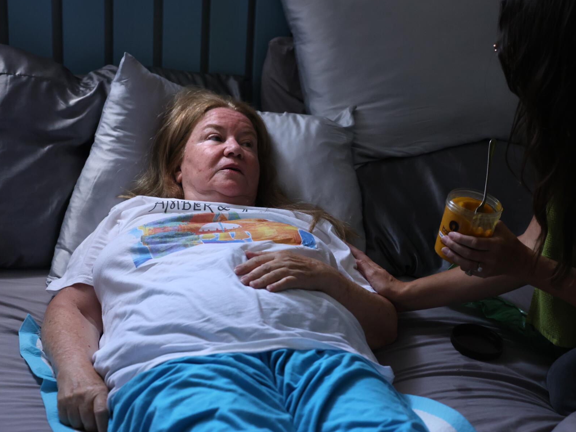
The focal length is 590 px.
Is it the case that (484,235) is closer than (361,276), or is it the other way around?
(484,235)

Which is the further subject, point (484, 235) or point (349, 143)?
point (349, 143)

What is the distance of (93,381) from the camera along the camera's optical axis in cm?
111

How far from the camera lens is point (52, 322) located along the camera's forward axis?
49.6 inches

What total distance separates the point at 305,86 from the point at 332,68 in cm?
12

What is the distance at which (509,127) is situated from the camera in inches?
83.5

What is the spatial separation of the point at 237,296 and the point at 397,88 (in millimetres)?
1188

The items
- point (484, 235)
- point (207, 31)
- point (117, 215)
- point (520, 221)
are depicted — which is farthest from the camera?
point (207, 31)

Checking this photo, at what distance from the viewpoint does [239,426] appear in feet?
2.94

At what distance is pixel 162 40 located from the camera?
2.10m

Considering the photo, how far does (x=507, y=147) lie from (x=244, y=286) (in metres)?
0.57

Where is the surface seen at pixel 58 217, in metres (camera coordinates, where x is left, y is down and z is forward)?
(0.64, 0.00, 1.65)

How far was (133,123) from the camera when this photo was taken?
1.71 metres

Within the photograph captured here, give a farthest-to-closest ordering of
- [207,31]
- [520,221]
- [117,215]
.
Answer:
[207,31], [520,221], [117,215]

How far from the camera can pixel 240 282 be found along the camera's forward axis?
3.90 ft

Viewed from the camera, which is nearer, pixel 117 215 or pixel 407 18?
pixel 117 215

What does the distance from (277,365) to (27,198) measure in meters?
0.92

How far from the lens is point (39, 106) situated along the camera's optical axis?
5.46 ft

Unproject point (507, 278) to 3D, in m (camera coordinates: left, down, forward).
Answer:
(-0.54, 0.15, 1.45)

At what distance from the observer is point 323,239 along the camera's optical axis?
1.55 meters

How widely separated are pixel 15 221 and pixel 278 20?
1.22 m

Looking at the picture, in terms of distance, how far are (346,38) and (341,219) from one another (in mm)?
682

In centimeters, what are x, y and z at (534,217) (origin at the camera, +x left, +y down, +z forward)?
(-59, 0, 140)
